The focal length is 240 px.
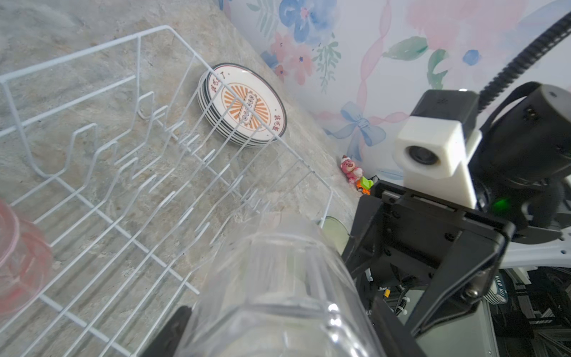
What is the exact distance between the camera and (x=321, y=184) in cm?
57.2

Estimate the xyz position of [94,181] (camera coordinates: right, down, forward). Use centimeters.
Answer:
(-24.0, 0.3, 28.7)

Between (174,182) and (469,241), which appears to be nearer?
(469,241)

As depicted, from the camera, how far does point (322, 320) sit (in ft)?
0.228

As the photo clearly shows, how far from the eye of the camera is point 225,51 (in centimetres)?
56.2

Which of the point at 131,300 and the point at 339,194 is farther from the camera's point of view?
the point at 339,194

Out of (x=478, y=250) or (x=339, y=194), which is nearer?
(x=478, y=250)

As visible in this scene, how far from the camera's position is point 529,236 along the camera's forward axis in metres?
0.249

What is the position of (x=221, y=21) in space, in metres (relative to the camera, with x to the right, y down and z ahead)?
(-0.165, -0.375, 0.608)

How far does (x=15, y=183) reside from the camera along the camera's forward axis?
0.789 ft

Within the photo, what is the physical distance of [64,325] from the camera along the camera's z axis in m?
0.221

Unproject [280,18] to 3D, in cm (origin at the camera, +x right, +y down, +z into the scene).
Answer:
(-1.6, -39.3, 63.2)

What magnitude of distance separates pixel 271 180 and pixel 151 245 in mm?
243

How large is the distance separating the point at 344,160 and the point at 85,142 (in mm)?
542

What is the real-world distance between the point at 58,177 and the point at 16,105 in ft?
0.369

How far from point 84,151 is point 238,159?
0.754 ft

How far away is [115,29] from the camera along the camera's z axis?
1.312ft

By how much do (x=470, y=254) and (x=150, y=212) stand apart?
337mm

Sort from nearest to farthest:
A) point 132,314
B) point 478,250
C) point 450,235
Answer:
point 478,250
point 450,235
point 132,314

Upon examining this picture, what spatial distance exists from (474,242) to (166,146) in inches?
15.06

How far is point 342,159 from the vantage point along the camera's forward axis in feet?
2.143

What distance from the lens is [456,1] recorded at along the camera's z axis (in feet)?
1.600

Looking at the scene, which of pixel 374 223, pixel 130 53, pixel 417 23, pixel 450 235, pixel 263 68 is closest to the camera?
pixel 450 235
